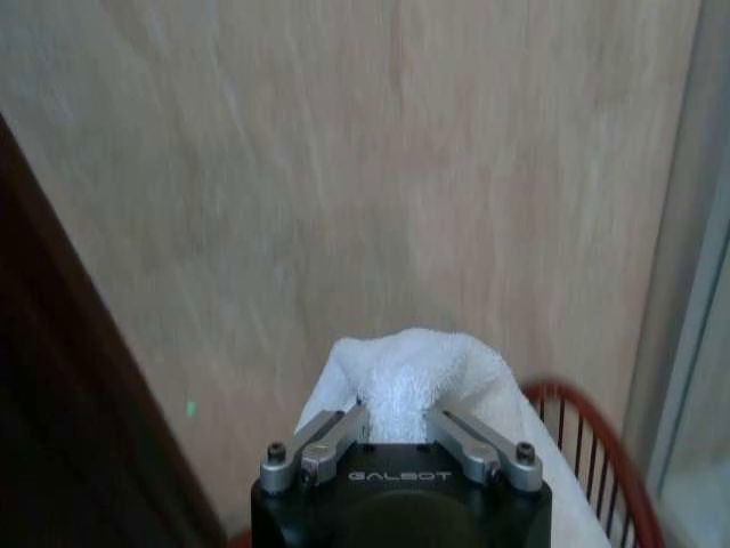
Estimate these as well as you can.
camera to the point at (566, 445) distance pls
In this image, the depth of the point at (566, 445) is roughly 16.2 inches.

